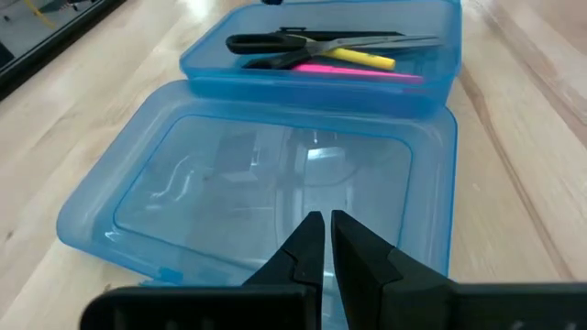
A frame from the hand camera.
**Question:** Now determine: pixel (294,52) or pixel (251,205), which is farther from the camera? Answer in a sentence.
**Answer:** That's pixel (294,52).

**Question:** Which of pixel (338,104) and pixel (470,206) is the camera farther from? Answer in a sentence.
**Answer:** It would be pixel (338,104).

**Question:** Estimate how far from the lens pixel (225,207) is. A rough figure will do. Tell me briefly.
**Answer:** Maybe 190 mm.

**Question:** Which is closest to the camera between pixel (375,256) and pixel (83,170)? Answer in a sentence.
**Answer:** Pixel (375,256) is closest.

**Question:** How far apart are pixel (375,256) and pixel (251,205) in real space, point to point? A rough figure will do. Tell me briefly.
**Answer:** Straight line: 126 mm.

**Question:** I'm wondering how far pixel (338,104) is from pixel (83,170). A rough figure will do. Tell me briefly.
**Answer:** 213 mm or so.

